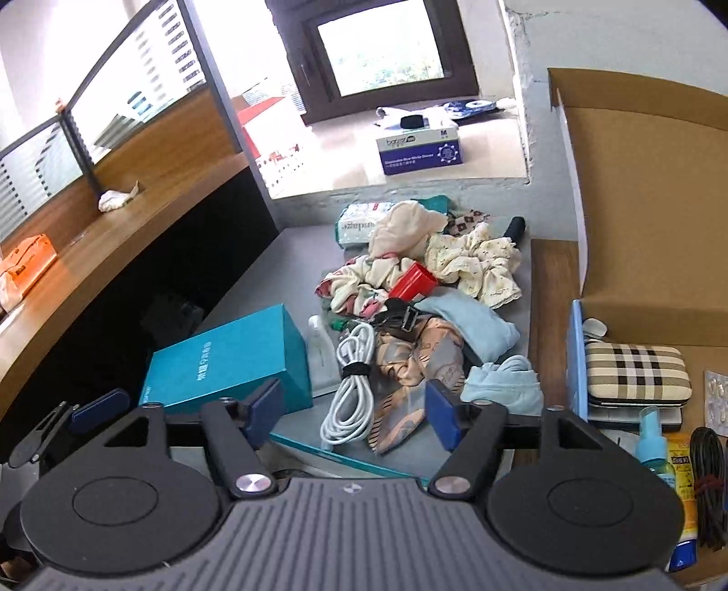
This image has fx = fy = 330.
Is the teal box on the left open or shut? The teal box is shut.
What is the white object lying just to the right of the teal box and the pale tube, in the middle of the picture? It is a bundled white cable or cord.
I want the one farther from the camera, the grey table seen at 282,273 or point 517,437. Tell me briefly. The grey table seen at 282,273, by depth.
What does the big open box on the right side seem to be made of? Brown cardboard
How far away from the viewer does point 472,276 sit (cm)? Tell me briefly. 29.5 cm or so.
Depth of the cardboard box seen at 637,218 from the viewer (cm)? Tell me briefly. Roughly 23.8 cm.
Which is nearer in depth, point 130,203 or point 496,494? Answer in a sentence. Point 496,494 is closer to the camera.
